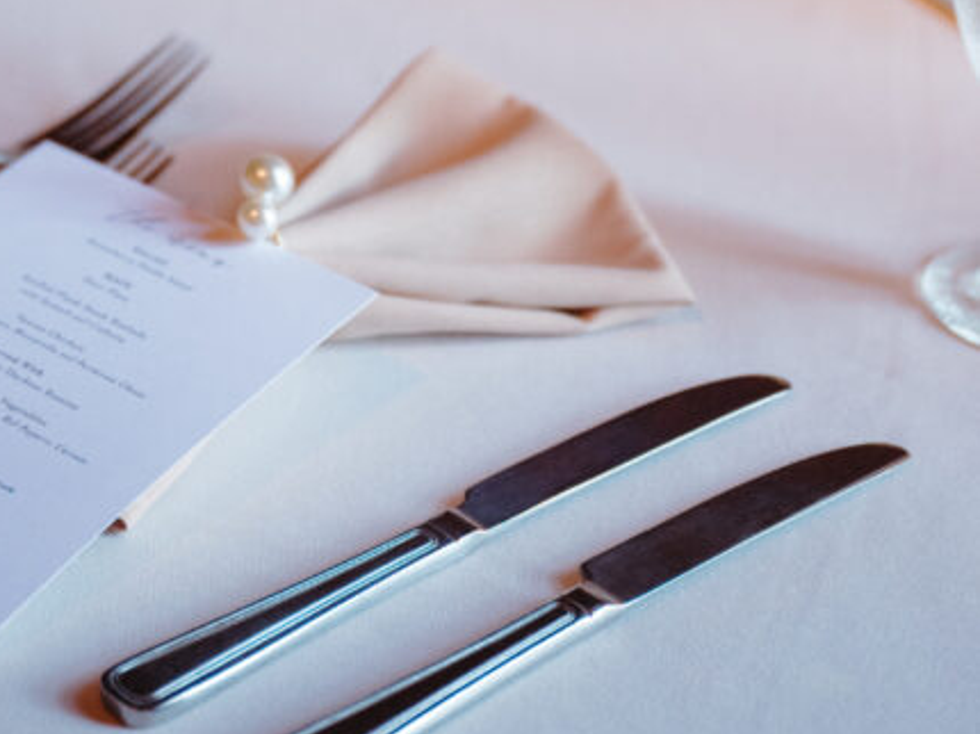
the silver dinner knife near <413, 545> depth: 90 cm
